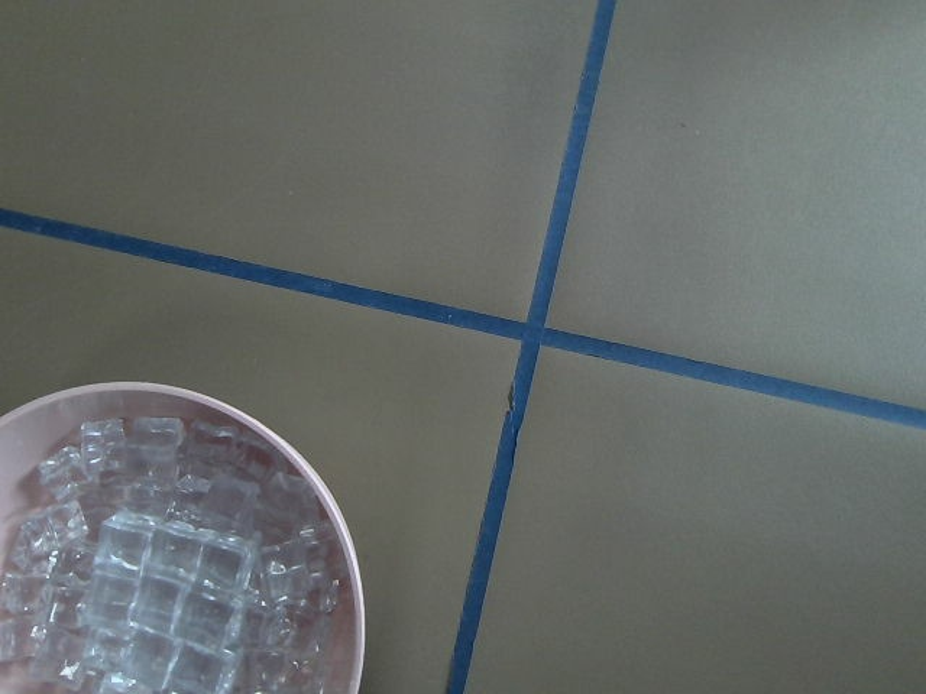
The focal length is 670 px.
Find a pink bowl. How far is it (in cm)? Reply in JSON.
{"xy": [36, 427], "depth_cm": 29.5}
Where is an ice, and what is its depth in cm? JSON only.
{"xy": [18, 629], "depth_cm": 31.7}
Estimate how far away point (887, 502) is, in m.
0.36
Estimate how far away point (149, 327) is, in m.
0.38
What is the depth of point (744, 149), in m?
0.38
